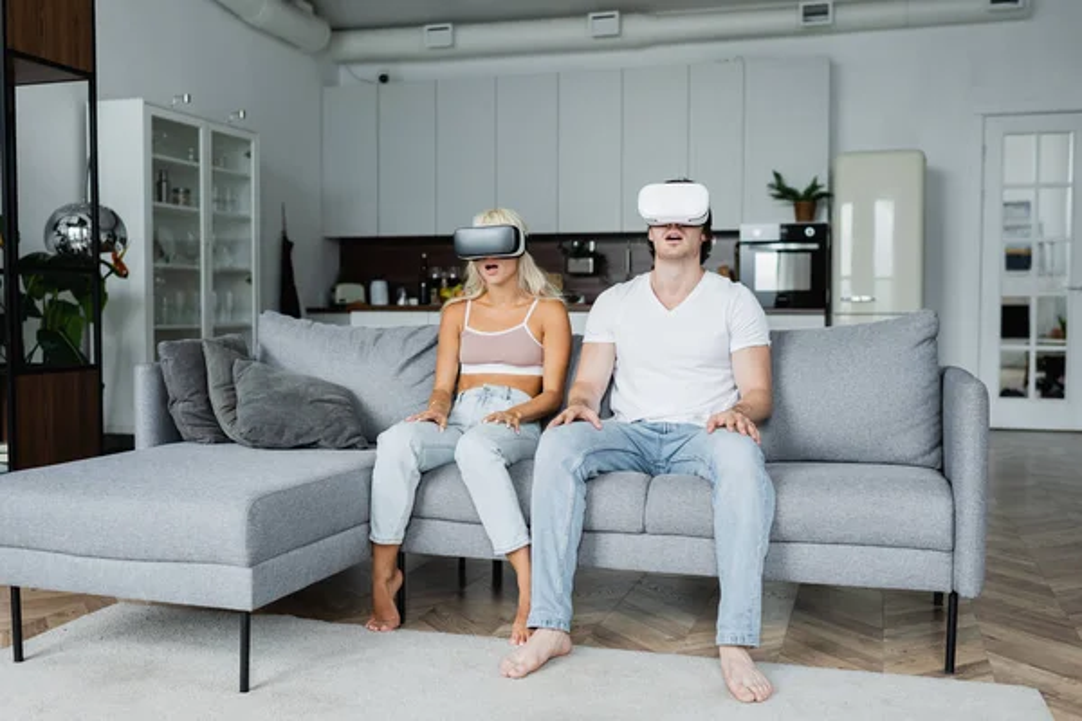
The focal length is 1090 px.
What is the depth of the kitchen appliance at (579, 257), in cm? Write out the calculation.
Edge pixels: (565, 257), (603, 257)
Actual size ≈ 27.2 cm
Apparent size = 603 - 565 = 38 px
Depth = focal length × actual size / apparent size = 1090 × 27.2 / 38 = 780.2 cm
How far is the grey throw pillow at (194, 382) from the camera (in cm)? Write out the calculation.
Edge pixels: (202, 339), (203, 443)
Actual size ≈ 31.8 cm
Apparent size = √((203 - 202)² + (443 - 339)²) = 104 px
Depth = focal length × actual size / apparent size = 1090 × 31.8 / 104 = 333.3 cm
